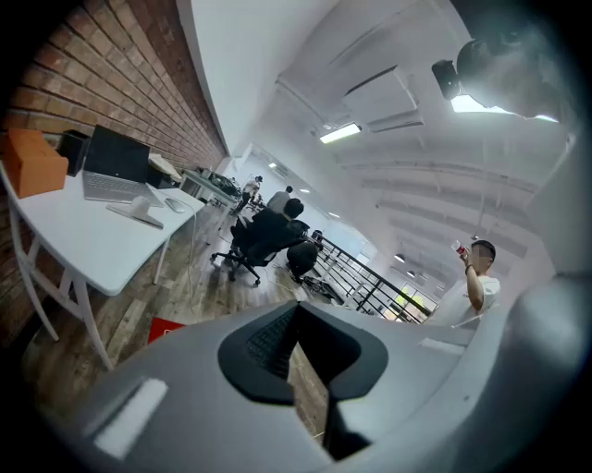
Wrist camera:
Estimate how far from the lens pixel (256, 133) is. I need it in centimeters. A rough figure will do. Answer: 324 centimeters.
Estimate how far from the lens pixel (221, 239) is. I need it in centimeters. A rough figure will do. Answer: 224 centimeters.
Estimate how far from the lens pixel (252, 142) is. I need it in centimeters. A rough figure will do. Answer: 332 centimeters.
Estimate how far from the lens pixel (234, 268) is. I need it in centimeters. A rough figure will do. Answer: 176 centimeters.
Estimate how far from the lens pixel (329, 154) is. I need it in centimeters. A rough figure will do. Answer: 384 centimeters.
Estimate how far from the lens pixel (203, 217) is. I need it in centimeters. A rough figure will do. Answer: 254 centimeters.
